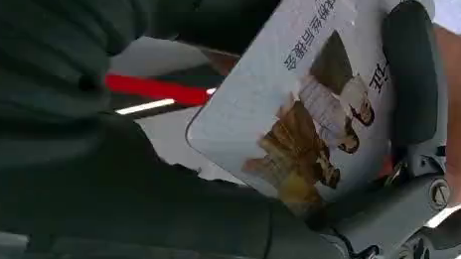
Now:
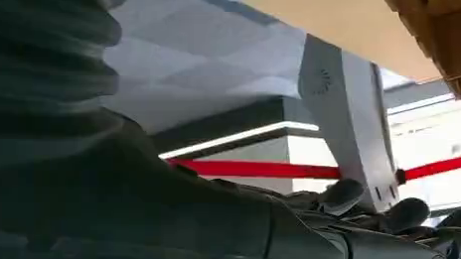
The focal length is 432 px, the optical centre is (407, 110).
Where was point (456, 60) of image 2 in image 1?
out of view
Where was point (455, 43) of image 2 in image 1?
out of view
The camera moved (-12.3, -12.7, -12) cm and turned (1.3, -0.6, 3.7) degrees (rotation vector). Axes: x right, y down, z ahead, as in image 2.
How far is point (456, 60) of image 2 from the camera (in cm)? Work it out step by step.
Same point in image 1: out of view, so can't triangulate
Estimated depth ≈ 33.0 cm
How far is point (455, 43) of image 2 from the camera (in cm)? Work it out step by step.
Same point in image 1: out of view, so can't triangulate
Estimated depth ≈ 33.2 cm
